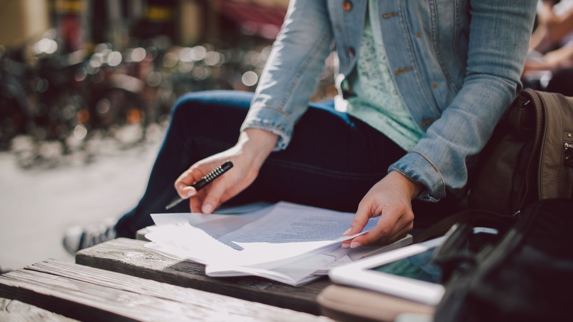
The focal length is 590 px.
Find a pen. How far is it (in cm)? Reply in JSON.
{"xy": [204, 181], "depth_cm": 101.9}
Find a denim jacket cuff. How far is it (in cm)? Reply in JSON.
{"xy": [421, 175], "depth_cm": 95.1}
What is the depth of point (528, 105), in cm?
92.7
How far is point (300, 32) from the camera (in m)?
1.252
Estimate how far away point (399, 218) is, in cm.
88.4
